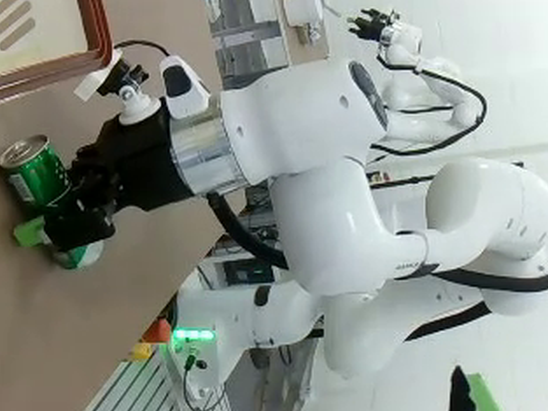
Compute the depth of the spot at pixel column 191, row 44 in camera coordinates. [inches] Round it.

42 inches, roughly.

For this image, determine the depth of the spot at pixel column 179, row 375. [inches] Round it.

I'd estimate 44 inches.

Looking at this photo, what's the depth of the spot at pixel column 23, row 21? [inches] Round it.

About 15 inches from the camera.

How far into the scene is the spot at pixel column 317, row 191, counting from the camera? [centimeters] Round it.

53 centimeters from the camera.

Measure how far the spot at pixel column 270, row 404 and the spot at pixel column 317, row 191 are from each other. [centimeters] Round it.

It comes to 384 centimeters.

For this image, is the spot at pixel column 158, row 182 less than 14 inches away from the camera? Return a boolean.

False

